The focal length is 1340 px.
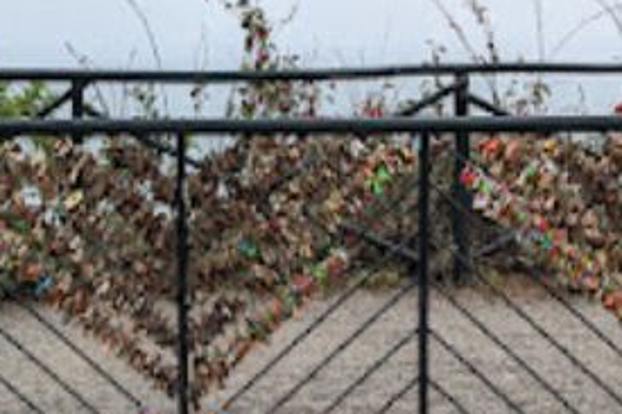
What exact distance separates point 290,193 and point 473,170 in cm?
55

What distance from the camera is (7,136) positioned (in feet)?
12.3

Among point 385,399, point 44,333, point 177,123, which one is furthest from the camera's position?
point 44,333

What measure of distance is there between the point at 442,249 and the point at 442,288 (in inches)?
10.6

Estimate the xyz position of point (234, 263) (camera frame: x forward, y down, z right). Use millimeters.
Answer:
(3886, 165, -224)

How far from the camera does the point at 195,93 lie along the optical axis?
22.2 ft

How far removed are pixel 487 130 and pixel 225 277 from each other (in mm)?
872

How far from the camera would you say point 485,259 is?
22.8 feet

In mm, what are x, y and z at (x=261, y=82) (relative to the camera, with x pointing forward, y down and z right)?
(6695, -624, -250)

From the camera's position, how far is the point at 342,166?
3934 mm

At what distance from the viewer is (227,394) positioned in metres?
5.24

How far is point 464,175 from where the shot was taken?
13.3ft

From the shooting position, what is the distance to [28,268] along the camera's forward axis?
3.83 meters

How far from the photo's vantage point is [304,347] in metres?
5.98

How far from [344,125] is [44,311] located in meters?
3.33

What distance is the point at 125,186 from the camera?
3841mm

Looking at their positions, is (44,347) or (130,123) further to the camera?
(44,347)

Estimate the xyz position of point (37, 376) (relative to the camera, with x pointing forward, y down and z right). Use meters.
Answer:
(5.42, 0.69, -1.12)

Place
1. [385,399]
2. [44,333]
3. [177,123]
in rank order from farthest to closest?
1. [44,333]
2. [385,399]
3. [177,123]

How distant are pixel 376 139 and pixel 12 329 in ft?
9.51

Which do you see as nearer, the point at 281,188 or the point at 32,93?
the point at 281,188

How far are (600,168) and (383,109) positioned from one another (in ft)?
11.0

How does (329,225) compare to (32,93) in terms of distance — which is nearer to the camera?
(329,225)
